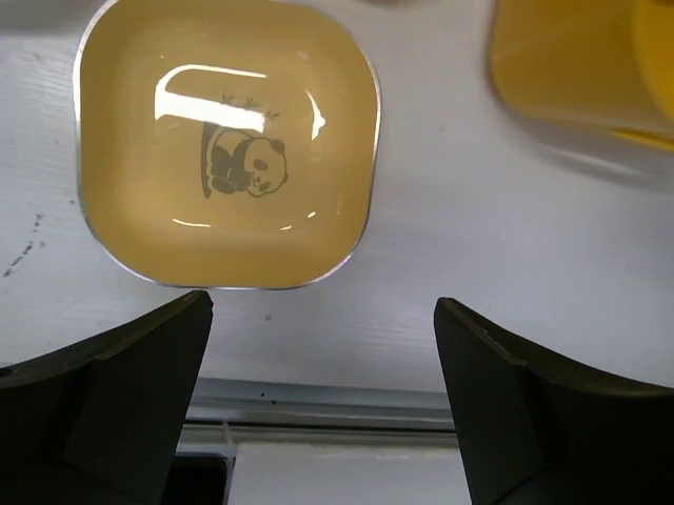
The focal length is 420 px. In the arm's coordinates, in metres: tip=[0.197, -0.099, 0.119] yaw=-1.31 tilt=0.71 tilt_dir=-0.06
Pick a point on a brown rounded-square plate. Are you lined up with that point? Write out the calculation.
Brown rounded-square plate: pixel (228, 113)
Where the gripper would land if it went straight down: (281, 246)
Gap right in the picture ≈ -0.028 m
Gap up in the picture ≈ 0.077 m
Picture right, in the arm's axes = (cos(yaw), sin(yaw)) = (cos(-1.31), sin(-1.31)) = (0.258, -0.966)
Picture up, in the arm's axes = (-sin(yaw), cos(yaw)) = (0.966, 0.258)
Move = gap right · picture right + gap up · picture up = -0.028 · (0.258, -0.966) + 0.077 · (0.966, 0.258) = (0.067, 0.047) m
Goal = tip + move = (0.197, -0.099) + (0.067, 0.047) = (0.264, -0.052) m
Length of the move = √(0.067² + 0.047²) = 0.082 m
Lined up (within 0.02 m)? 0.082 ≥ 0.02, so no
